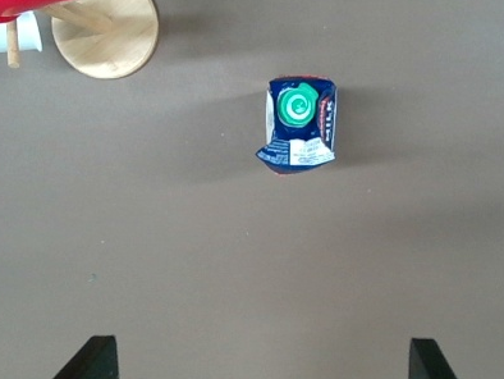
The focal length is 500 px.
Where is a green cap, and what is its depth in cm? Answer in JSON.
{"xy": [297, 101], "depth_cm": 40.7}
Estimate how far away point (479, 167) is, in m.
0.606
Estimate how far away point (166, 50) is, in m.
0.589
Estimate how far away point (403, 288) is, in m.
0.630
